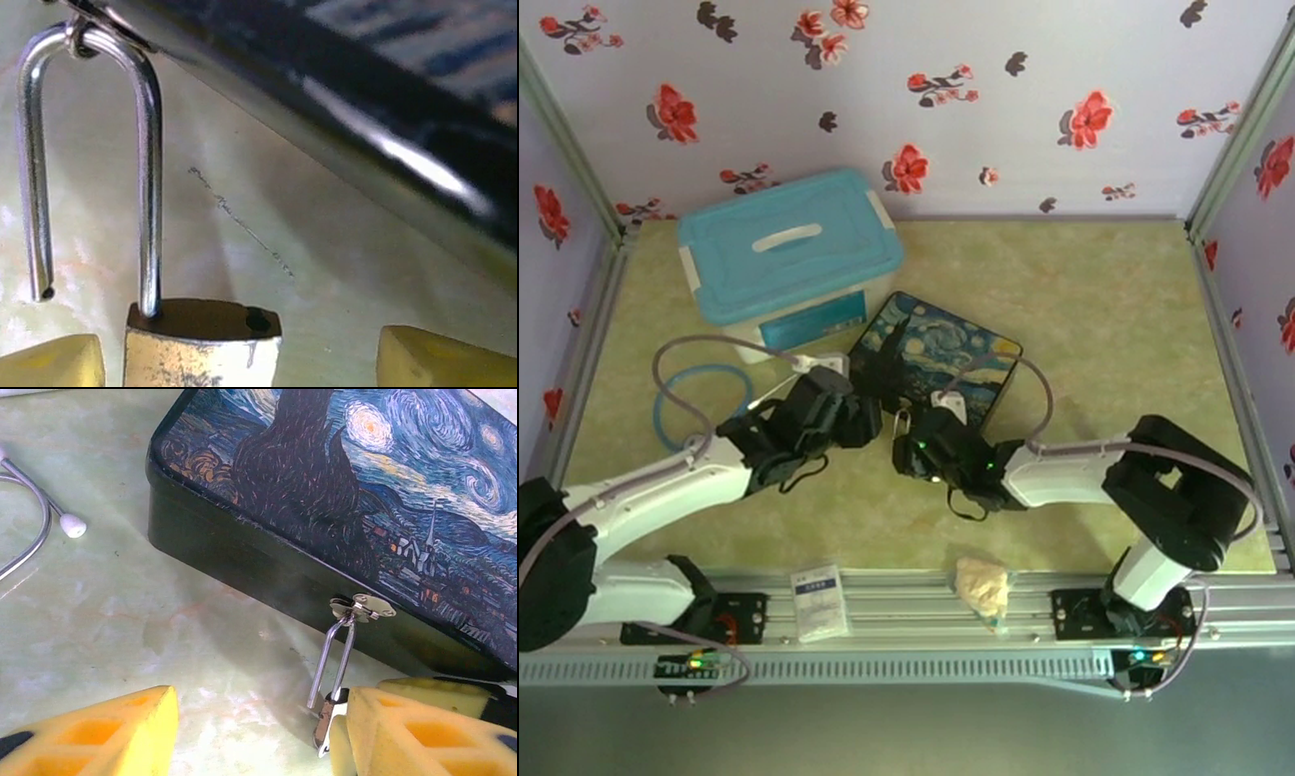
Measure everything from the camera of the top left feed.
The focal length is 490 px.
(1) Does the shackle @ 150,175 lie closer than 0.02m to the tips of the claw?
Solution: nope
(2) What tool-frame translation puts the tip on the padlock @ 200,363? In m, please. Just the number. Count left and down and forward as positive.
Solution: [0.008, 0.001, -0.001]
